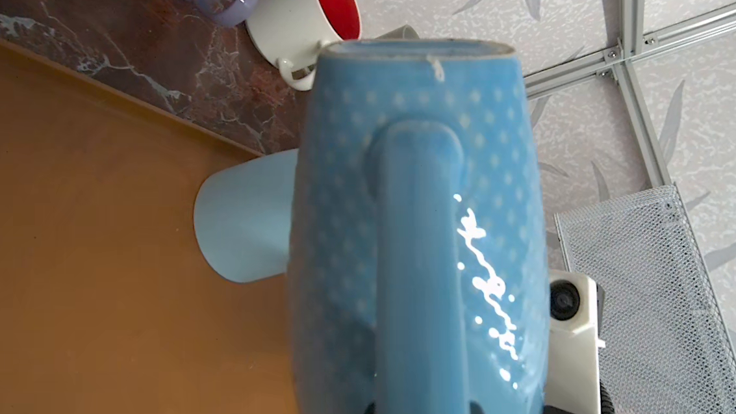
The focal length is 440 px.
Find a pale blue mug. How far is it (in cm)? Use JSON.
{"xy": [418, 283], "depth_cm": 7.5}
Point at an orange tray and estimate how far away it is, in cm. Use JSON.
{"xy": [49, 400], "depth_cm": 20.4}
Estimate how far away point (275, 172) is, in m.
0.291
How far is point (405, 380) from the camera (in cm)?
6.9
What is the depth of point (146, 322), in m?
0.254
